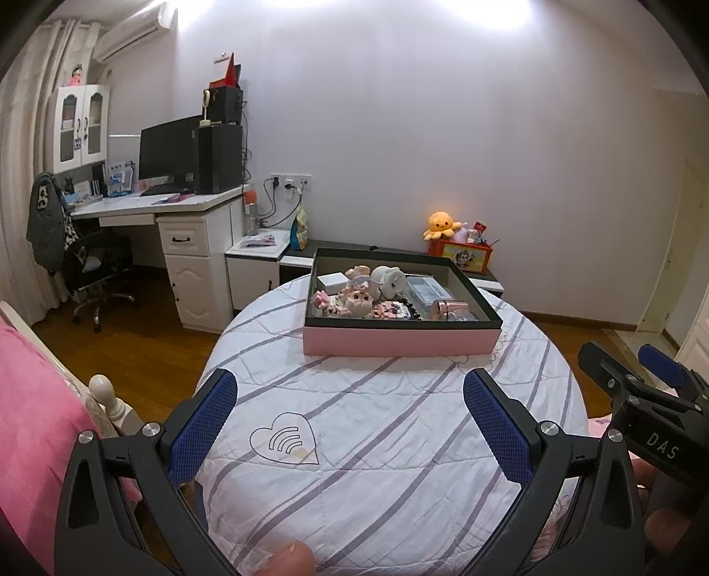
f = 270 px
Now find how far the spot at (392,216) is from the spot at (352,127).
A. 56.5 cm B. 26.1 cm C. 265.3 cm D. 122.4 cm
A
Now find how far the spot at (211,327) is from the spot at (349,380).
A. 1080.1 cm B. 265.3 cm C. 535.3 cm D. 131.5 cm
D
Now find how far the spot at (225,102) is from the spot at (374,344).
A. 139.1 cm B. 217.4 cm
A
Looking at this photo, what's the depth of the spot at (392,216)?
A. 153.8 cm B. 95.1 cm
A
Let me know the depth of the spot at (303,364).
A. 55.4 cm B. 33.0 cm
B
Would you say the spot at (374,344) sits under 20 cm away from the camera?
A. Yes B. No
B
